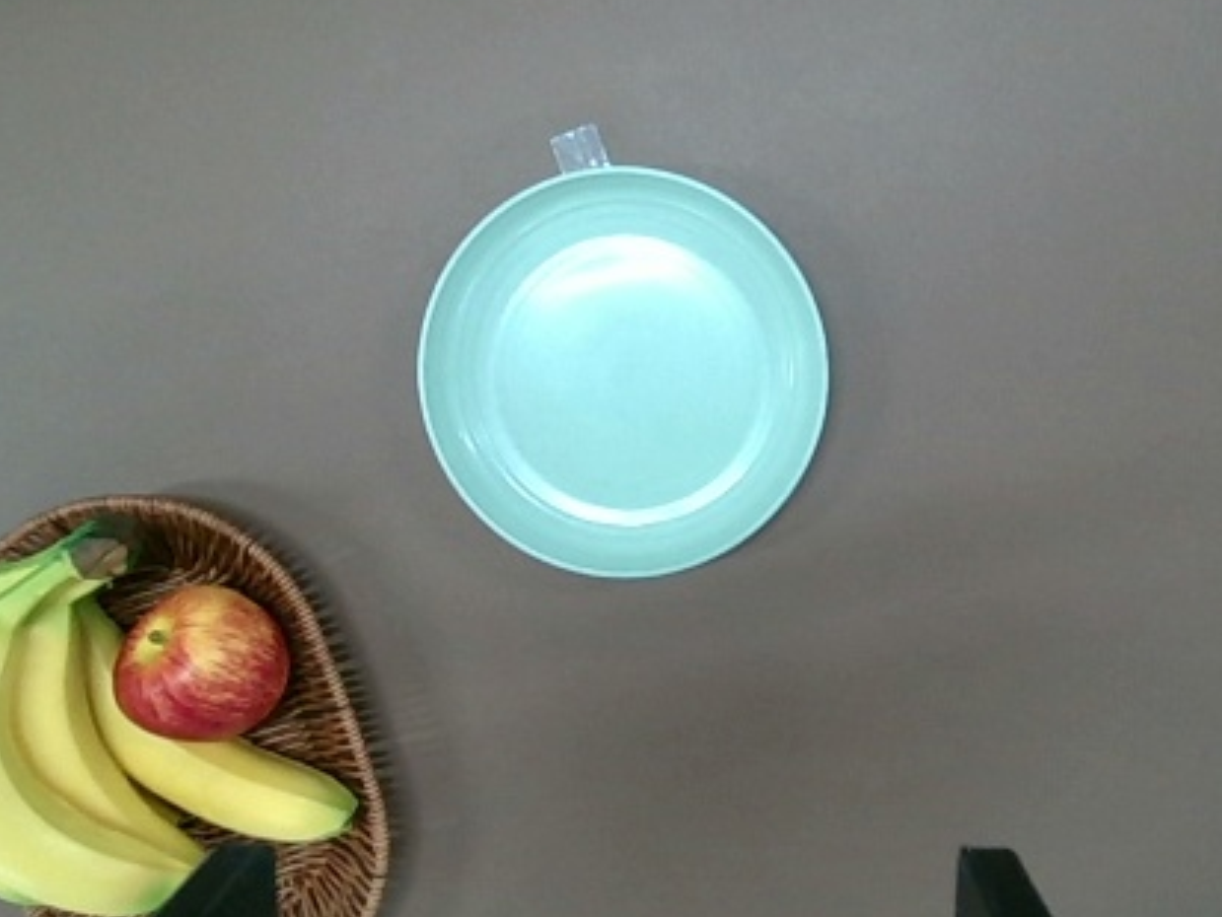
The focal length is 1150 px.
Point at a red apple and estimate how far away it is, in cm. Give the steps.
Pixel: (199, 658)
Edges: (122, 643), (288, 685)
Size in pixels = √((288 - 122)² + (685 - 643)²) = 171 px
Actual size ≈ 7.9 cm
Distance from the camera = focal length · actual size / size in pixels = 1150 · 7.9 / 171 = 53.1 cm
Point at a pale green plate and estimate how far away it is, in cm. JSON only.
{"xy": [625, 377], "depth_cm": 57.1}
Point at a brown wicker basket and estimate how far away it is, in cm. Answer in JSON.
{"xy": [318, 897], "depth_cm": 60.4}
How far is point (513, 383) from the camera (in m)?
0.57
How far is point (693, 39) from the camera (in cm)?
55.6
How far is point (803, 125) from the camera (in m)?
0.56
